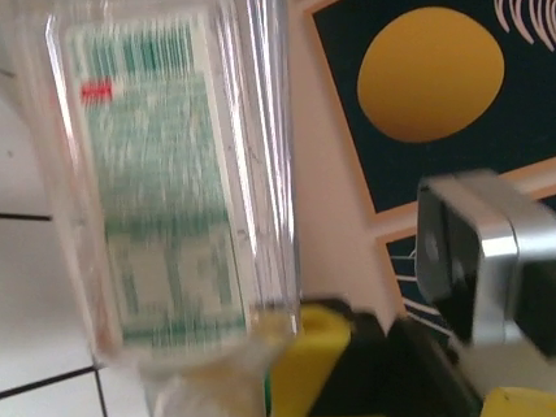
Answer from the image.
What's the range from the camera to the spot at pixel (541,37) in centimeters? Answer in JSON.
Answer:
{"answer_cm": 65.8}
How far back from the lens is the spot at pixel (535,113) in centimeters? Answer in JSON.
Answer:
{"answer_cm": 65.6}
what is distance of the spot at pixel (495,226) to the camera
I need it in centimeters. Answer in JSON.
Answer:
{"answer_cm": 14.5}
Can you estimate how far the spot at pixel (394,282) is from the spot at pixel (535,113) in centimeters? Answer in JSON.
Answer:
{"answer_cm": 26.8}
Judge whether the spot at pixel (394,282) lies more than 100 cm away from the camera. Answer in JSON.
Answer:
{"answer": false}
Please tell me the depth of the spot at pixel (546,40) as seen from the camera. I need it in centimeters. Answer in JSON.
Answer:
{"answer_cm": 65.5}
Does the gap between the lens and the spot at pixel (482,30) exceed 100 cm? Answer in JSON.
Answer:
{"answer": false}
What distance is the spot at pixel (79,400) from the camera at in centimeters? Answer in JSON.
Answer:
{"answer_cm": 29.7}
